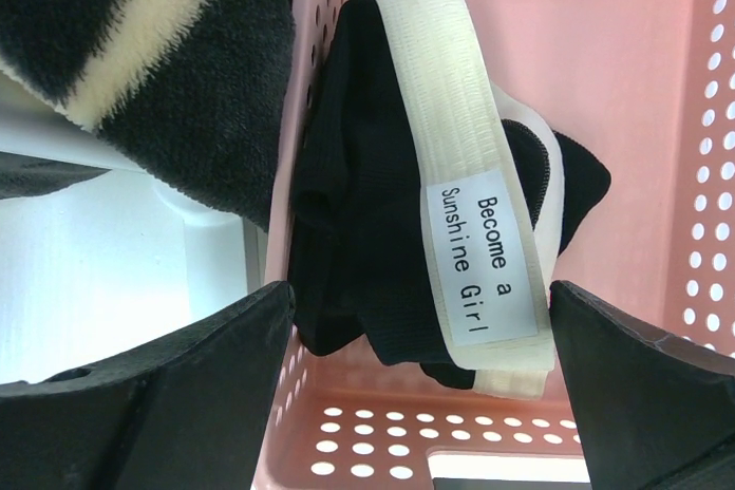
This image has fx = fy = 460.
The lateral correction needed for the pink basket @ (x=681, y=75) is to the right.
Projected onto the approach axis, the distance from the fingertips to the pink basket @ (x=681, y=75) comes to 6 inches.
